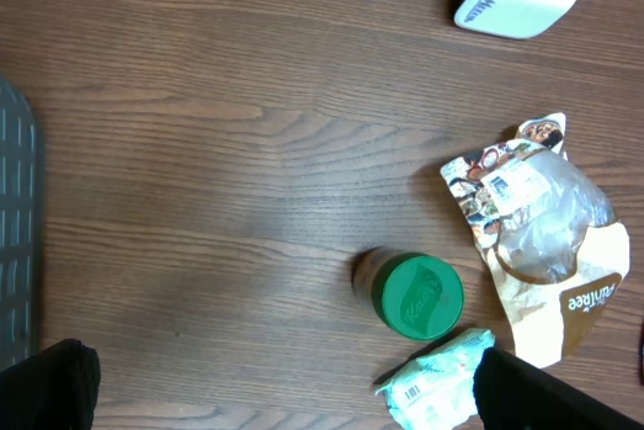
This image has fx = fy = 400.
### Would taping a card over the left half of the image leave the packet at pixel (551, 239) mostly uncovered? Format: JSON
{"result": "yes"}

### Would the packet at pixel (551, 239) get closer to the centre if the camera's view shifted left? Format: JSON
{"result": "no"}

